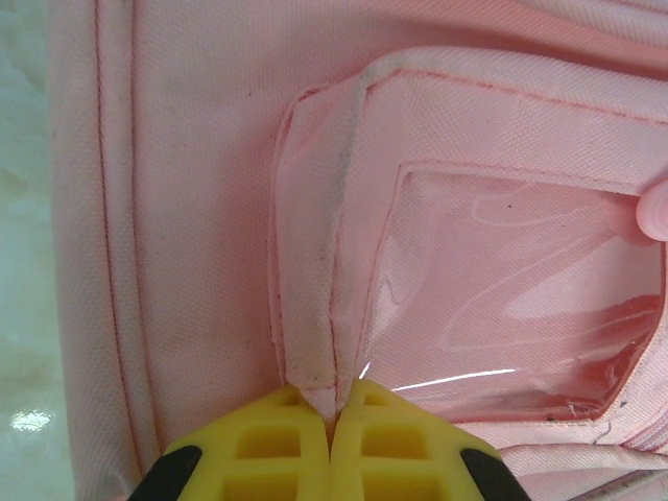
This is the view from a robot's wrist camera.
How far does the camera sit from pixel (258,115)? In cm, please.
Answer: 8.5 cm
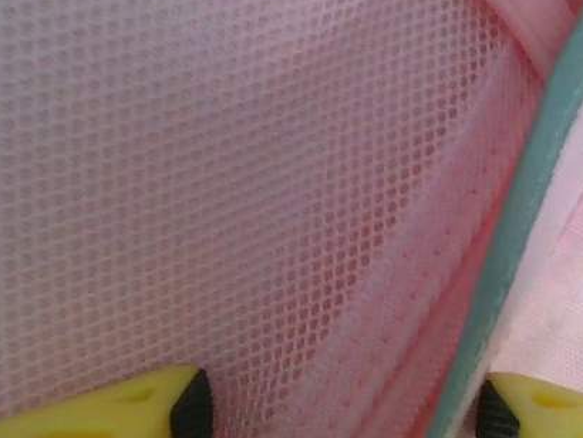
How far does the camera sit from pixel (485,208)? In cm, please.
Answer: 9.0 cm
